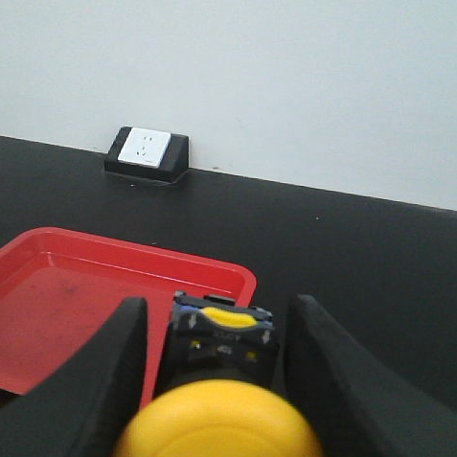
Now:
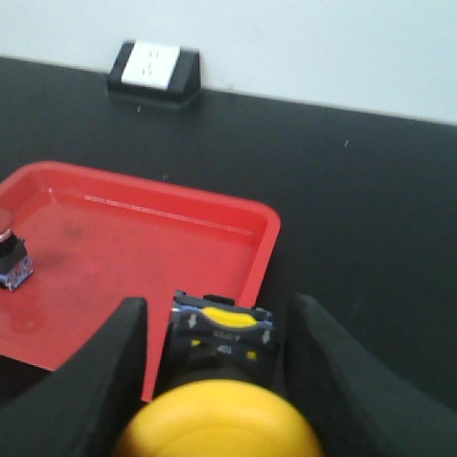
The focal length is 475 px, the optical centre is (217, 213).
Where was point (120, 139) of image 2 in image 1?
[114, 210]
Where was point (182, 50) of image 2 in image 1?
[173, 135]
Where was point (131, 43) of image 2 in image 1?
[128, 128]
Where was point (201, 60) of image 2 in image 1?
[190, 145]
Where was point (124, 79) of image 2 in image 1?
[120, 159]
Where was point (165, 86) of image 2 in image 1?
[156, 166]
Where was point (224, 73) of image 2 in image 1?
[210, 156]
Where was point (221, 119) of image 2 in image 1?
[206, 195]
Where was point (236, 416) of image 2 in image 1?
moved
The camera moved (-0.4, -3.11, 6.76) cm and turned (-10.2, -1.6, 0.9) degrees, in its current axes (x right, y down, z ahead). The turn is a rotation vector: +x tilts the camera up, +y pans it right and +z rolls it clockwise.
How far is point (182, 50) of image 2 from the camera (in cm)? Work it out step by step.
Same point in image 1: (173, 135)
Lens distortion: small
With the camera's turn undone = (173, 135) rotated by (10.2, 1.6, -0.9) degrees = (183, 45)
Shift in y = 45 − 50 = -5 px, too small to triangulate
Depth by eye ≈ 83.8 cm
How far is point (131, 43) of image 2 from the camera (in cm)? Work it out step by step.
Same point in image 1: (128, 128)
Lens distortion: small
With the camera's turn undone = (128, 128) rotated by (10.2, 1.6, -0.9) degrees = (136, 39)
Shift in x = 136 − 131 = 5 px, too small to triangulate
Depth by eye ≈ 86.1 cm
